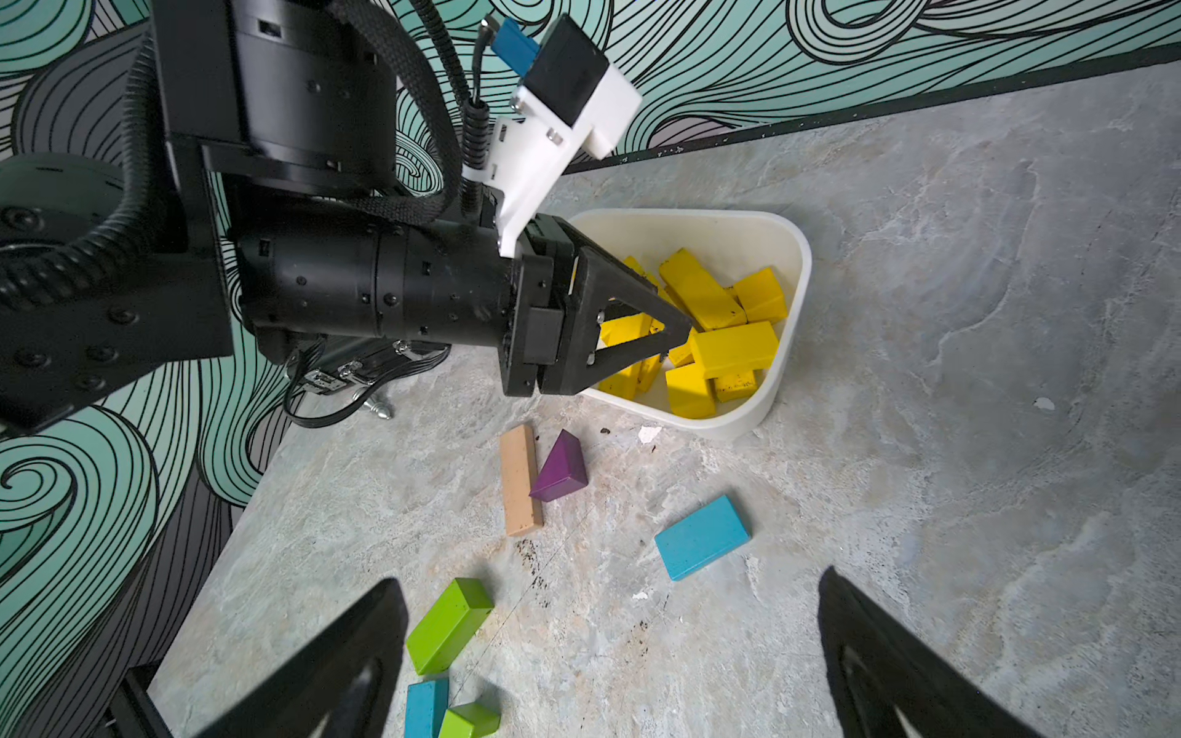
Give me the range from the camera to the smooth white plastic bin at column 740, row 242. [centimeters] 33.6 centimeters
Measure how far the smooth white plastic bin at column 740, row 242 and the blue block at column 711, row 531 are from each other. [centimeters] 20.9 centimeters
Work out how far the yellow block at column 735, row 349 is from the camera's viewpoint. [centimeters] 30.9 centimeters
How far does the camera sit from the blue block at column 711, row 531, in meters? 0.280 meters
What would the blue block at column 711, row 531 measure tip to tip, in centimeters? 5.8 centimeters
